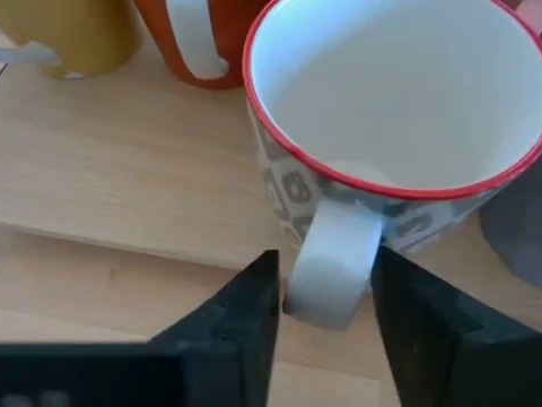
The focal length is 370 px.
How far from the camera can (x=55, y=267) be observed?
236 millimetres

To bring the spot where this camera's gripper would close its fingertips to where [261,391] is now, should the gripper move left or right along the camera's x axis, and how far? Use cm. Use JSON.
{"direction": "left", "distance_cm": 1.9}

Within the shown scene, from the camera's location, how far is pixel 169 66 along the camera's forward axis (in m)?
0.227

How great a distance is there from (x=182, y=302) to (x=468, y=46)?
191 millimetres

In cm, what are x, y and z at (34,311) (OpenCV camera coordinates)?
(-13.9, 6.3, 22.4)

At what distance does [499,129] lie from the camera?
101mm

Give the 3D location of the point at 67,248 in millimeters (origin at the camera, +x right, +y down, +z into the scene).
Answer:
(-129, 28, 242)

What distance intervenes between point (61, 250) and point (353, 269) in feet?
0.711

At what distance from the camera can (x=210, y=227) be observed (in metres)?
0.196

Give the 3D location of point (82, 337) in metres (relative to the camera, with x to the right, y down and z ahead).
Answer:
(-0.107, 0.076, 0.215)

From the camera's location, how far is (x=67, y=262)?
0.777 feet

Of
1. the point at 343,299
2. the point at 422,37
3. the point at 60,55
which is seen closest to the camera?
the point at 343,299

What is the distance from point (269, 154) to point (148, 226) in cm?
12.0

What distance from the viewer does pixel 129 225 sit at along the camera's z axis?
0.655 feet

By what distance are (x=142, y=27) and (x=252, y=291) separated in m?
0.243

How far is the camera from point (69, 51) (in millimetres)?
222

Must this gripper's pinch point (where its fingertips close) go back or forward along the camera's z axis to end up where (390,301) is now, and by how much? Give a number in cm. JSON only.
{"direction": "back", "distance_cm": 2.0}

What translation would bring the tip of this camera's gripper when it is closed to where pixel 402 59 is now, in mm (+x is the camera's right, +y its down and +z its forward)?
(26, -67, 11)

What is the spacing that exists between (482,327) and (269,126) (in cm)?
6.2

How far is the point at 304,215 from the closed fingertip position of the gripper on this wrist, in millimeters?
17

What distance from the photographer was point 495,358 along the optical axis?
5.0 cm

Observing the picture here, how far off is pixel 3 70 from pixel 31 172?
0.090 meters

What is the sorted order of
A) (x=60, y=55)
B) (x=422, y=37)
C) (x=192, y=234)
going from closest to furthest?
(x=422, y=37)
(x=192, y=234)
(x=60, y=55)

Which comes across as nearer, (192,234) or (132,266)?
(192,234)

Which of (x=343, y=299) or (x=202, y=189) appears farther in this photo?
(x=202, y=189)

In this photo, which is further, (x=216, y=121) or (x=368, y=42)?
(x=216, y=121)

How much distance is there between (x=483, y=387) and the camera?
52 millimetres
